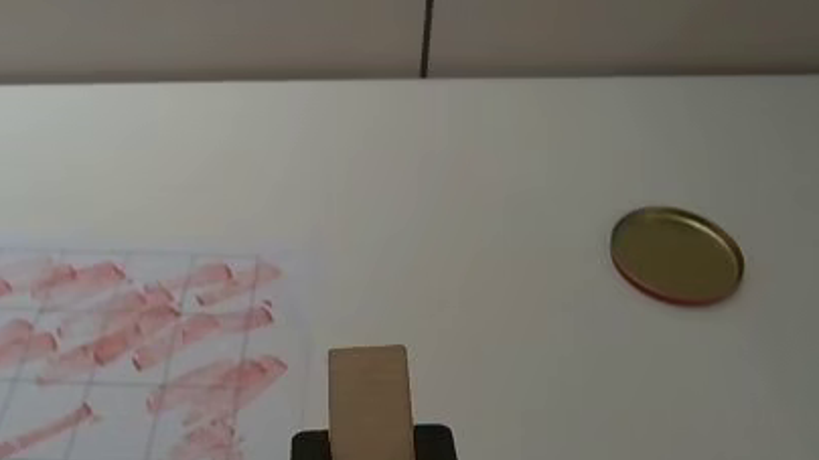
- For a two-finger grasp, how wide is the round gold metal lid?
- 6.5 cm
